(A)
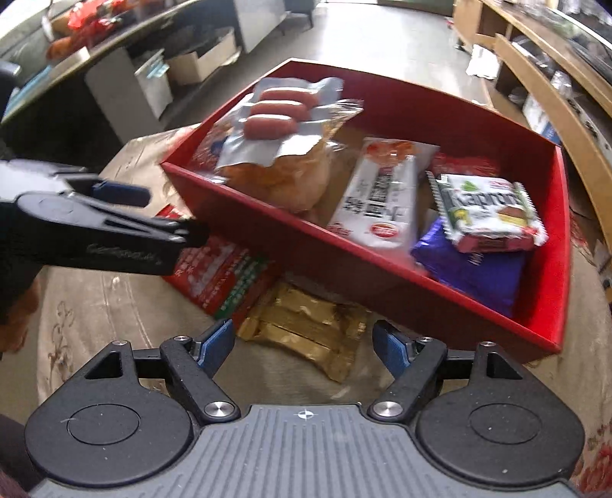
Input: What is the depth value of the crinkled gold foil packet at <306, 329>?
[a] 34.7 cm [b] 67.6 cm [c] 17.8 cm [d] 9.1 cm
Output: [c]
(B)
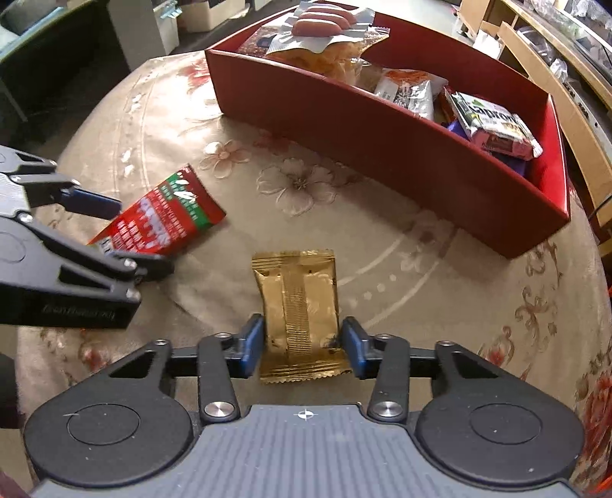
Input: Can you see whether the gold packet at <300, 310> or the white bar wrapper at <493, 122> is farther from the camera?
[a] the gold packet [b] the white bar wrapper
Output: [b]
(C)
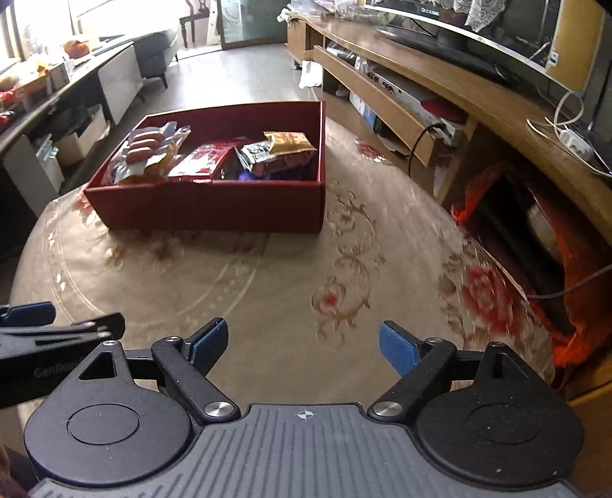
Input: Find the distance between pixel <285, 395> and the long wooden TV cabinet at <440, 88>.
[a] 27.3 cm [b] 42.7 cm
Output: [b]
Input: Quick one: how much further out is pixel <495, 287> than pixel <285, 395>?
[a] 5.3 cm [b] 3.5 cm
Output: [a]
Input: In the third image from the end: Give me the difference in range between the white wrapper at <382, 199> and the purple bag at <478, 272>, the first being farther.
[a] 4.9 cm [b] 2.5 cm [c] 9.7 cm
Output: [a]
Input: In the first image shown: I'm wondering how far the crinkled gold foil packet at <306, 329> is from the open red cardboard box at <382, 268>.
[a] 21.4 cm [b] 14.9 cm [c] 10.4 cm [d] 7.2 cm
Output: [d]
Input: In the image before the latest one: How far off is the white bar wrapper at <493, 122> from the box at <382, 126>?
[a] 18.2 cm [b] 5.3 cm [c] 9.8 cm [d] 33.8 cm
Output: [c]
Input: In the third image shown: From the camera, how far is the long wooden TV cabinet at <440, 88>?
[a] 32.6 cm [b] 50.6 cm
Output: [a]
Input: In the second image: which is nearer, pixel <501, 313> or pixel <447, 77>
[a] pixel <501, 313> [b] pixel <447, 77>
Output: [a]
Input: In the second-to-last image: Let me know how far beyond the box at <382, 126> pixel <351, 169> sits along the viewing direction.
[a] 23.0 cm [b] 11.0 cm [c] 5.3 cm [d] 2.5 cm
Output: [c]
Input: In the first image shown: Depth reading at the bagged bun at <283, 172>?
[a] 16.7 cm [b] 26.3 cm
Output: [a]
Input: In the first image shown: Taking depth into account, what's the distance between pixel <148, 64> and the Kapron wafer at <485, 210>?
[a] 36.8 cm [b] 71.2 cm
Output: [b]
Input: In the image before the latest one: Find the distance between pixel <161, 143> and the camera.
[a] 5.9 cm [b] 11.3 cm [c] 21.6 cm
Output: [c]
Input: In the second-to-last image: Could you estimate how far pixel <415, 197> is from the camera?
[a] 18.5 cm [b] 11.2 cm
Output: [a]
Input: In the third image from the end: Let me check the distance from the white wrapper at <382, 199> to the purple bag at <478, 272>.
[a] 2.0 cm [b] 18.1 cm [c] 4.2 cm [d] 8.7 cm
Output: [d]
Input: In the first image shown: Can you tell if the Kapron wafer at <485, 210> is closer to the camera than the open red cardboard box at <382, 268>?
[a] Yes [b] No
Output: [b]
